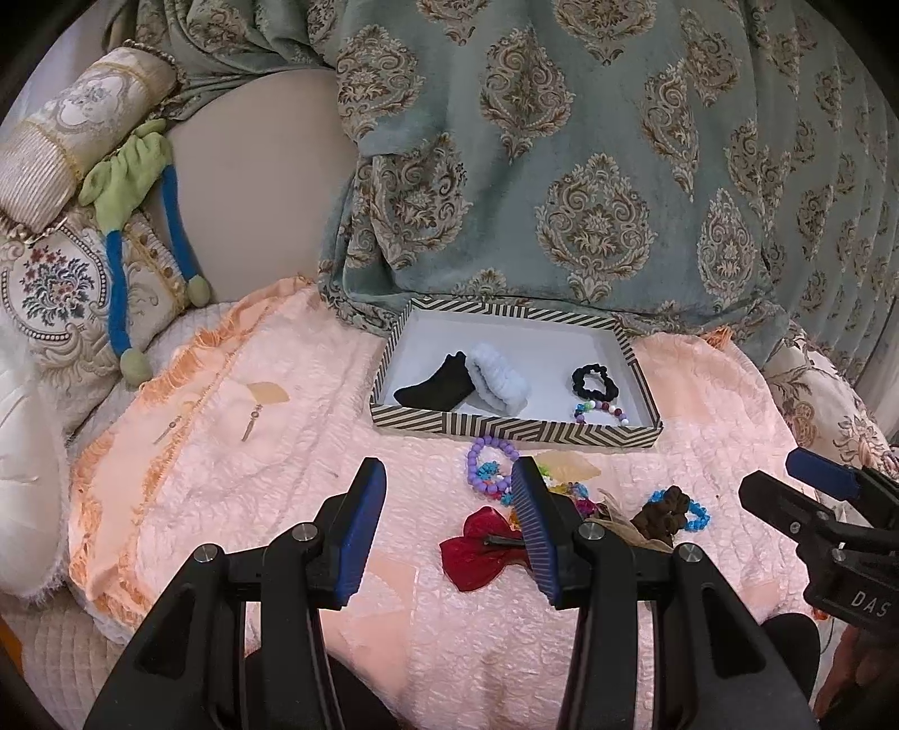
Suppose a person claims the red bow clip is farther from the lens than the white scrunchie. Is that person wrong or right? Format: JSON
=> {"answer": "wrong"}
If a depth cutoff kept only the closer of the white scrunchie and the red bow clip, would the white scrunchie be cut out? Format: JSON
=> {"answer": "yes"}
